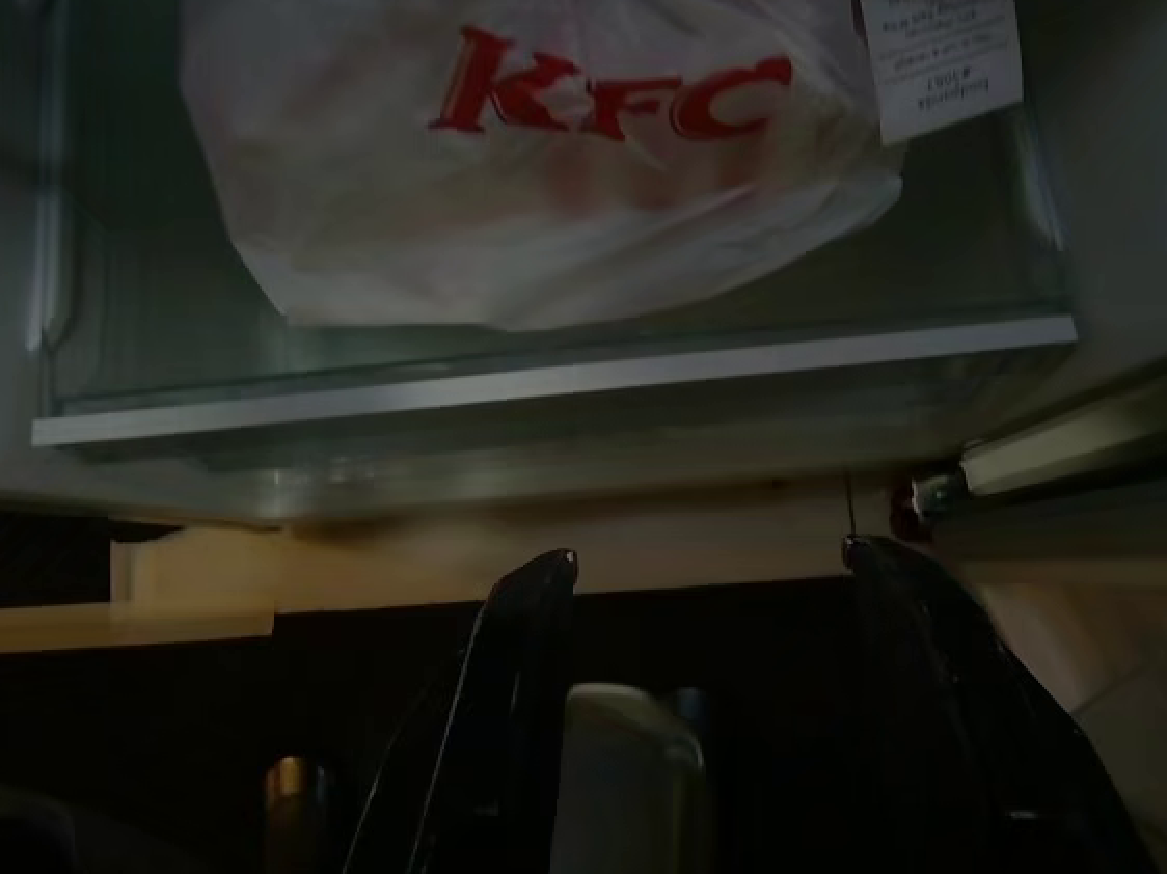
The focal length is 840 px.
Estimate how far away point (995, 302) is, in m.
0.32
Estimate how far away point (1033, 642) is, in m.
0.47
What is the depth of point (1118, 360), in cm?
29.4
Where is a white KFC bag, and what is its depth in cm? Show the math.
Location: (511, 125)
Opposite edges: (196, 124), (875, 124)
Size in pixels = 875 - 196 = 679 px
Real size: about 20.9 cm
Depth = focal length * real size / size in pixels = 840 * 20.9 / 679 = 25.9 cm
